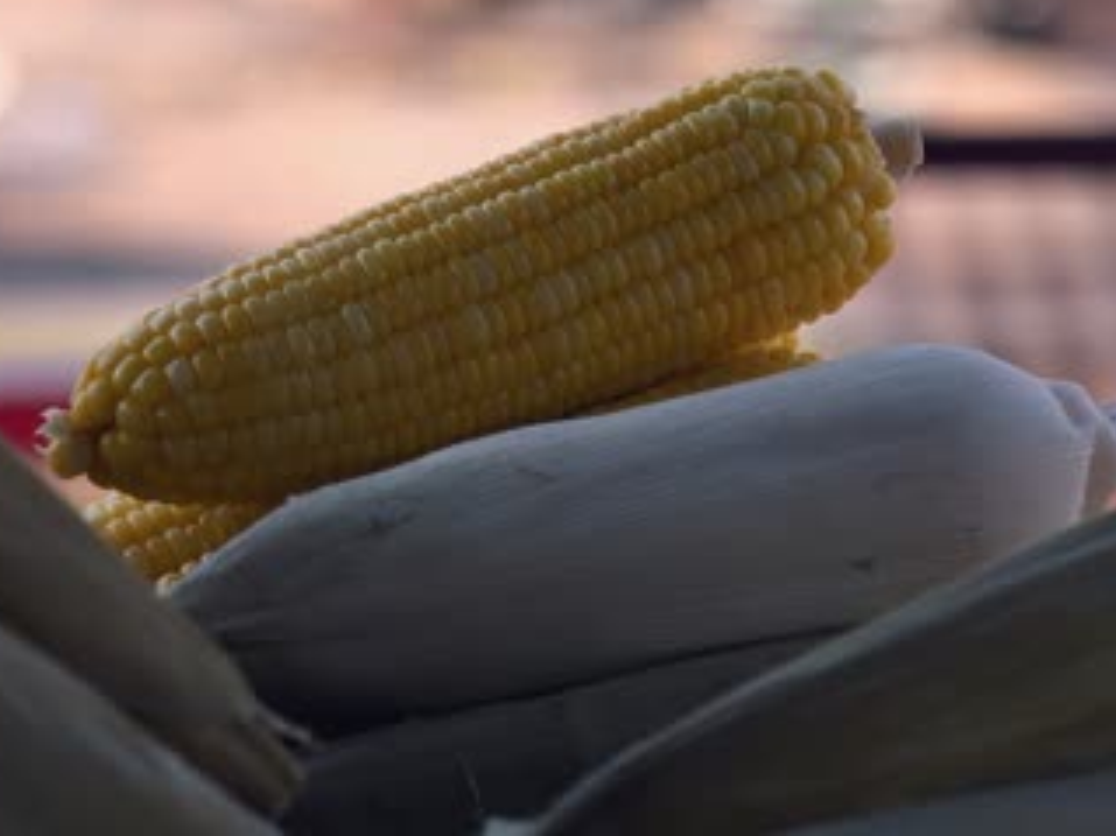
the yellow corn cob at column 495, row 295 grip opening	2 in.
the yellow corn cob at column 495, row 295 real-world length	7 in.
